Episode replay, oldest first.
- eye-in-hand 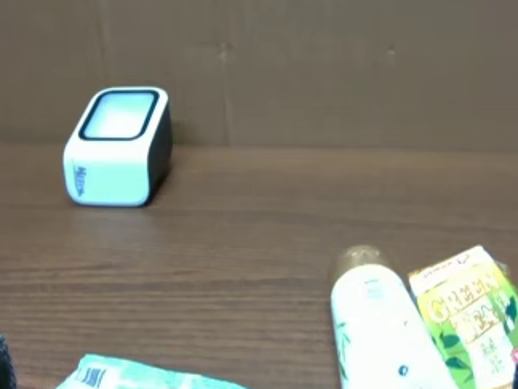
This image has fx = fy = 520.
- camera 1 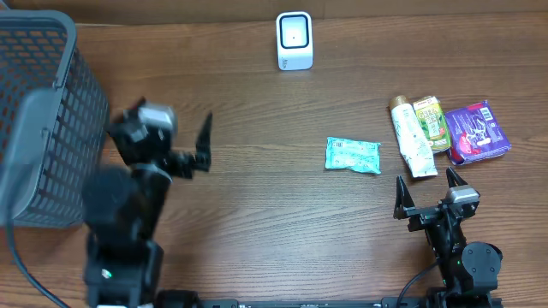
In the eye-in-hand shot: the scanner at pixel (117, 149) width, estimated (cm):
11.2
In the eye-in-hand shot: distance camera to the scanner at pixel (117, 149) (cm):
51.3
